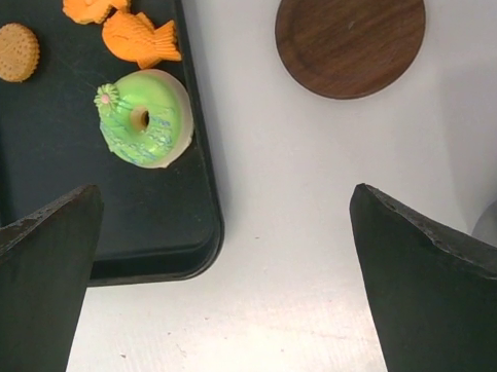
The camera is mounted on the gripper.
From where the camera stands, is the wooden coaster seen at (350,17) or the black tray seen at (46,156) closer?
The wooden coaster
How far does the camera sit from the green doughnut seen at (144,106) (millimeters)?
About 296 millimeters
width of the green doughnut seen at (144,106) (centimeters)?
About 6.6 centimeters
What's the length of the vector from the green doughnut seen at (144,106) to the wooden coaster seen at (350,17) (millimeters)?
About 142 millimeters
